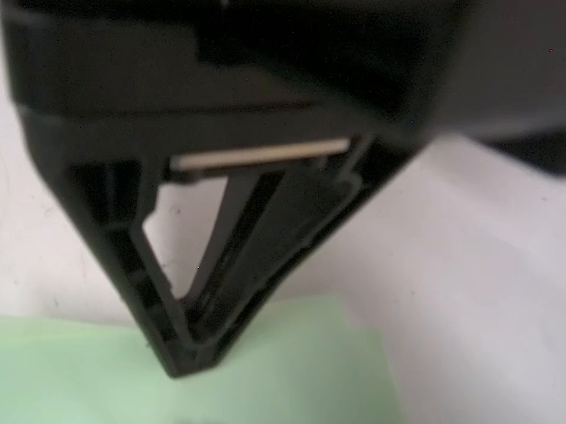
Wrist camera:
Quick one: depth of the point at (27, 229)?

I'd say 109 mm.

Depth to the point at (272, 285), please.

Roughly 95 mm.

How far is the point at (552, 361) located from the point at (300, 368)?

76 mm or so.

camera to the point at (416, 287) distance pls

The camera is 140 mm from the point at (416, 287).

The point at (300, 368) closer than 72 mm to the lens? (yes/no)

No.

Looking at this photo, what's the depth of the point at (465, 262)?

151 mm, roughly.

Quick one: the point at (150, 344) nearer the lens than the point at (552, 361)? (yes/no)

Yes.

